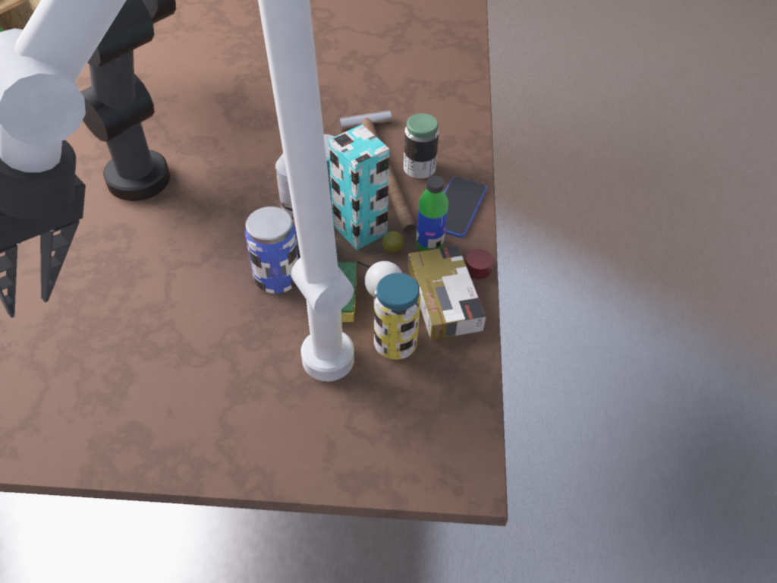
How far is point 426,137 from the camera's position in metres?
1.406

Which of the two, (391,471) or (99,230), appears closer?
(391,471)

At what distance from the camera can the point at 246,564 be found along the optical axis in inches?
73.82

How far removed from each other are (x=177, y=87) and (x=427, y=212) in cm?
73.3

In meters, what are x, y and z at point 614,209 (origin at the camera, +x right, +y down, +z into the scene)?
(0.821, -0.297, 2.703)

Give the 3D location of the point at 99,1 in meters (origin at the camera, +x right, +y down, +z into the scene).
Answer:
(-0.220, -0.220, 0.565)

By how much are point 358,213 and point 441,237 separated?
16.1 centimetres

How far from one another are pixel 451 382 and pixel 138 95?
742mm

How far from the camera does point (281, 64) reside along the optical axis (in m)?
0.743

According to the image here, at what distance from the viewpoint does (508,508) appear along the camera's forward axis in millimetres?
1981

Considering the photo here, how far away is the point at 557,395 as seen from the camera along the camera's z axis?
7.229ft

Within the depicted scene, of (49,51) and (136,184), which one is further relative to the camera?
(136,184)

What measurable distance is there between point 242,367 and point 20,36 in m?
0.703

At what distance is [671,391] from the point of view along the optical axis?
7.286 ft

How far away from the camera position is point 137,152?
138.3 cm

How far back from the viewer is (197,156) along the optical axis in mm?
1520

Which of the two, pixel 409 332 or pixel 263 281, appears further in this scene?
pixel 263 281
